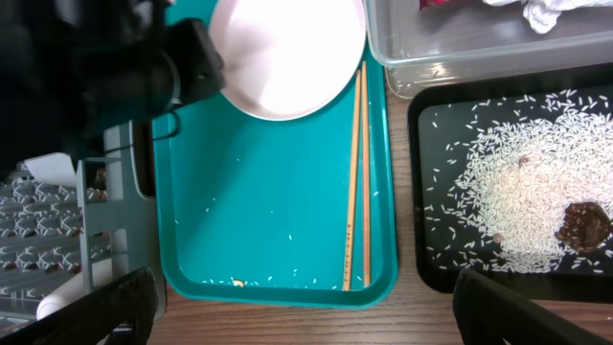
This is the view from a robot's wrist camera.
Of the pair the surface at (270, 292) and the surface at (78, 62), the one farther out is the surface at (270, 292).
The surface at (417, 270) and the surface at (282, 59) differ in depth, and the closer of them is the surface at (417, 270).
The z-distance from the camera to the surface at (163, 166) is 417 millimeters.
From the camera's viewpoint, the closer of the surface at (484, 327) and the surface at (33, 301) is the surface at (484, 327).
The distance from the surface at (33, 301) to the surface at (78, 62) is 445 millimeters.
